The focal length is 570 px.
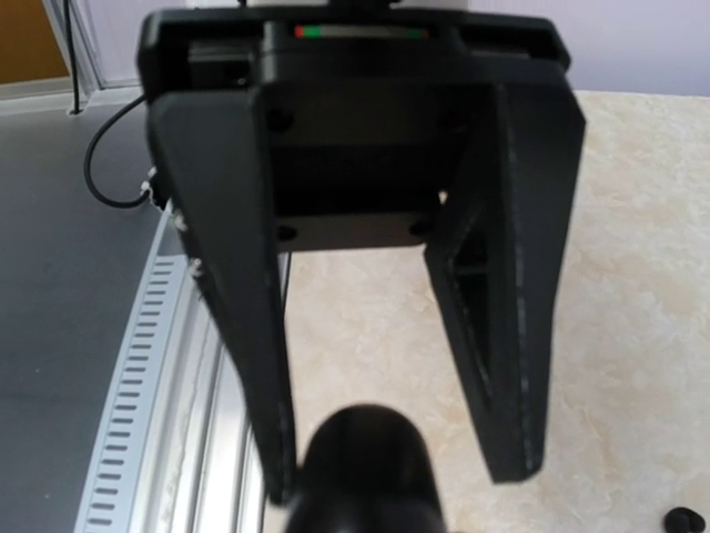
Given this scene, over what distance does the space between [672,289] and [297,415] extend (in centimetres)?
33.4

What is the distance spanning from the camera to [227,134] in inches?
3.97

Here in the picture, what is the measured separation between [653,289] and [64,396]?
1.622 feet

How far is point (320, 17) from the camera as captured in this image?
0.395 feet

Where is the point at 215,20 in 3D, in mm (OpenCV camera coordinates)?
(-29, -53, 115)

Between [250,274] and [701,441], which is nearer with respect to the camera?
[250,274]

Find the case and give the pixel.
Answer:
(365, 472)

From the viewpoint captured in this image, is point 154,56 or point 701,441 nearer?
point 154,56

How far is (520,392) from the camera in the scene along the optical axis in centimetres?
10.5

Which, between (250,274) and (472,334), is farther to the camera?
(472,334)

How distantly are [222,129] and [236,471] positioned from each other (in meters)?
0.319

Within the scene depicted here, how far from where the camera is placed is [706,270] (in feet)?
1.522

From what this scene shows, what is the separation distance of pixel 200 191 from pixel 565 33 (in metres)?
0.691

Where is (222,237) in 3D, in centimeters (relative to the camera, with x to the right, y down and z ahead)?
(-2.2, -0.5, 9.9)

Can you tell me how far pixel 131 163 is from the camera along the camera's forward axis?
59.3cm

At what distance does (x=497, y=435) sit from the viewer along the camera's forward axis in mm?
116

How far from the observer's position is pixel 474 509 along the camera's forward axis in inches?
13.66

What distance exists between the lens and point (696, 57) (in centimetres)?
66.5
